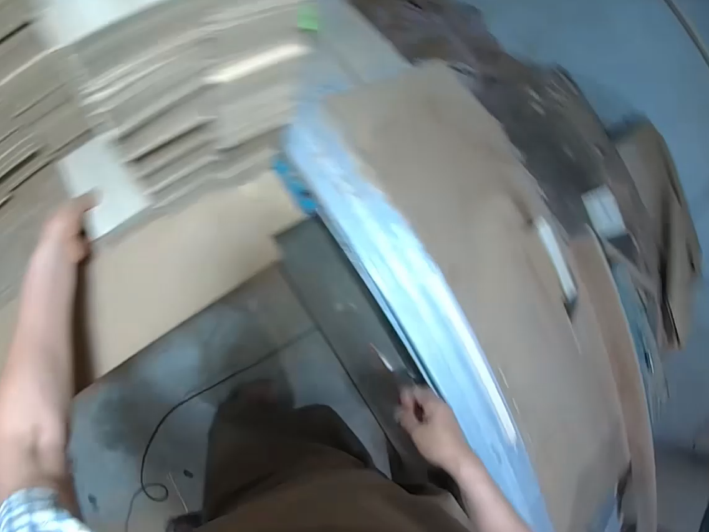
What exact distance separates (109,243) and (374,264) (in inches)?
17.29

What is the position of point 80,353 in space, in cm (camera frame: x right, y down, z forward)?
(-41.9, 12.9, 46.8)

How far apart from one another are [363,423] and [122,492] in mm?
1017

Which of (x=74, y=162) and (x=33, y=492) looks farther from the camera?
(x=74, y=162)

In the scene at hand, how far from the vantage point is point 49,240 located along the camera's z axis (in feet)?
1.121

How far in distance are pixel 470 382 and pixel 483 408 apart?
0.215ft

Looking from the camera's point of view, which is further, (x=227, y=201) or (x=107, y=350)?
(x=227, y=201)

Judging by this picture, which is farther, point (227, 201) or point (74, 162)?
point (227, 201)

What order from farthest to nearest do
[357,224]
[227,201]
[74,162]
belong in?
[357,224] → [227,201] → [74,162]

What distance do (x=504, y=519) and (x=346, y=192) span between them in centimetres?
56.9

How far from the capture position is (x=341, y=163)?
26.15 inches

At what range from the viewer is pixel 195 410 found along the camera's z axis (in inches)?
49.64

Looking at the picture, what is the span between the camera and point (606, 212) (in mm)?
839

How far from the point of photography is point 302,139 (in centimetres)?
66.2

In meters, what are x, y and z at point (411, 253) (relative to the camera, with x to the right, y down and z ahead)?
(0.100, -0.023, 0.669)

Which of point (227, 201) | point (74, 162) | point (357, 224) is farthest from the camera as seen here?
point (357, 224)

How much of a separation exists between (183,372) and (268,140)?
41.61 inches

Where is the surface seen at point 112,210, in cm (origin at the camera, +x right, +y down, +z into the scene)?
(-34.1, -9.1, 46.6)

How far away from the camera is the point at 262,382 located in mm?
1385

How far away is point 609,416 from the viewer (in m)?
0.732

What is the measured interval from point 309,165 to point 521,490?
0.803 m

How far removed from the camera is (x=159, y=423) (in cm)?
120.3

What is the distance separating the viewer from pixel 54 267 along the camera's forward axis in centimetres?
33.6
